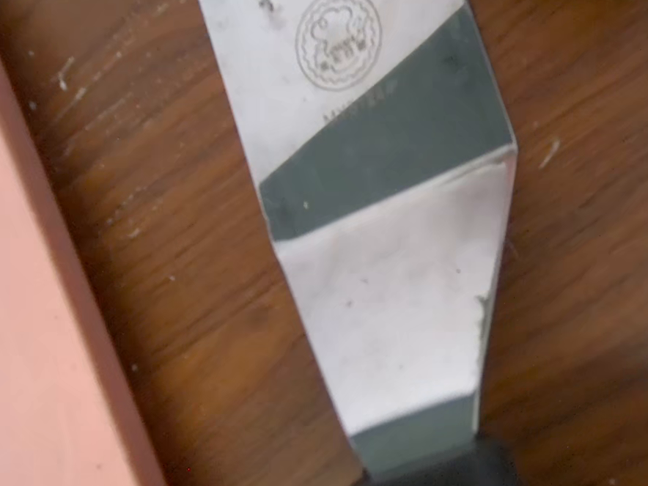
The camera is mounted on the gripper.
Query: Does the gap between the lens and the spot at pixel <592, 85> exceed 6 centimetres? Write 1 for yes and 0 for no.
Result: 1
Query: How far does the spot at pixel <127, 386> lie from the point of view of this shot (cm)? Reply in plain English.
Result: In this image, the depth of the spot at pixel <127, 386> is roughly 14.3 centimetres.
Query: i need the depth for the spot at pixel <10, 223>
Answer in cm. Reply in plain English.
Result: The spot at pixel <10, 223> has a depth from the camera of 16.9 centimetres.
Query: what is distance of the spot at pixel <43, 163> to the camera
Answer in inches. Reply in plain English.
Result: The spot at pixel <43, 163> is at a depth of 6.4 inches.
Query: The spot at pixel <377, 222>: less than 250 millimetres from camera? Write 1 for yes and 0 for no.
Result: 1
